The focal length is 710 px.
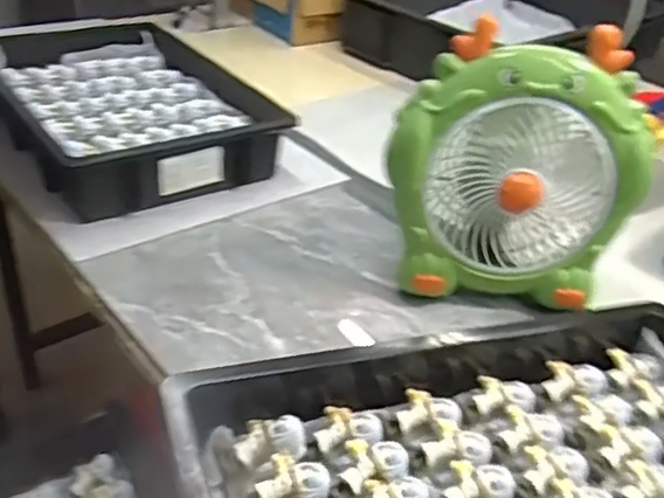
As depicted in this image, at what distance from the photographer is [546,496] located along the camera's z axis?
504 mm

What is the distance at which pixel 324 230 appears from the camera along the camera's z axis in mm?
857

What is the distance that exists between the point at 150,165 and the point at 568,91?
0.469 m

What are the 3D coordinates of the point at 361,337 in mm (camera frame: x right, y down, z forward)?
(29, 86, 694)

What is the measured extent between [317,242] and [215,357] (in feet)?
0.761

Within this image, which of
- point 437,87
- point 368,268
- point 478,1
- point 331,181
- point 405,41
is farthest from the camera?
point 478,1

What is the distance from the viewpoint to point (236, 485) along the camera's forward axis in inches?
18.97

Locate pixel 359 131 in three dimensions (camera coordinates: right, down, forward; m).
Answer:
(0.042, -0.180, 1.086)

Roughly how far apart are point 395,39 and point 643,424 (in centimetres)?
88.9

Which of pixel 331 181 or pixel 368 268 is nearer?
pixel 368 268

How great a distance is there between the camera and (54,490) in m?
0.669

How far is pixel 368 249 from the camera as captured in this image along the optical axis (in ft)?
2.707

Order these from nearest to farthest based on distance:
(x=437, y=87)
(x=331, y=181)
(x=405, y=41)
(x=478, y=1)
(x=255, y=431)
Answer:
(x=255, y=431), (x=437, y=87), (x=331, y=181), (x=405, y=41), (x=478, y=1)

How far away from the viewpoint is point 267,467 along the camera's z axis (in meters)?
0.488

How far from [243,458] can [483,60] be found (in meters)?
0.410

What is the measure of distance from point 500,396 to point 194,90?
0.662m

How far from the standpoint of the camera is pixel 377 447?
513mm

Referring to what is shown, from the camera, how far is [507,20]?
1.570 meters

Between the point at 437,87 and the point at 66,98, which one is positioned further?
the point at 66,98

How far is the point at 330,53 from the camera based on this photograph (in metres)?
1.378

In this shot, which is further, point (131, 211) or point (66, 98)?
point (66, 98)

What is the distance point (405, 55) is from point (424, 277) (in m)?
0.677

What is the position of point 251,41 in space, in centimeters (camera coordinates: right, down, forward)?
(-15.9, -41.1, 140.2)
